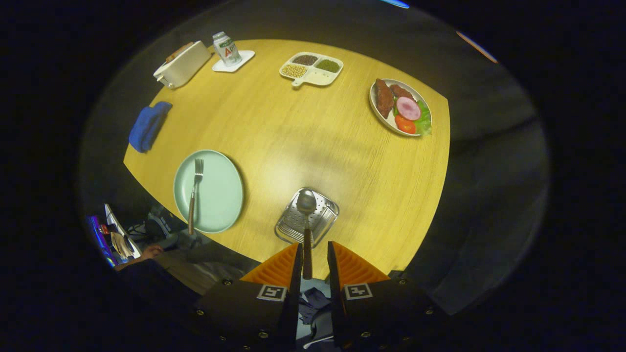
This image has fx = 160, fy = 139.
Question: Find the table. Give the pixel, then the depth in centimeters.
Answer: 303,142, 34 centimetres

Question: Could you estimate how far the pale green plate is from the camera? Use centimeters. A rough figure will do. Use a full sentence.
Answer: The pale green plate is at a depth of 32 centimetres.

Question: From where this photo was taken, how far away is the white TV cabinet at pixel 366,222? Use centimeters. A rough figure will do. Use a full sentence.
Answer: I can't tell, because I don't see any white TV cabinet.

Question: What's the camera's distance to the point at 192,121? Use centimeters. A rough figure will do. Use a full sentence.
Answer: The point at 192,121 lies at roughly 33 centimetres from the camera.

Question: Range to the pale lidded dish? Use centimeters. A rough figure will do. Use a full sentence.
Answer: This photo doesn't show any pale lidded dish.

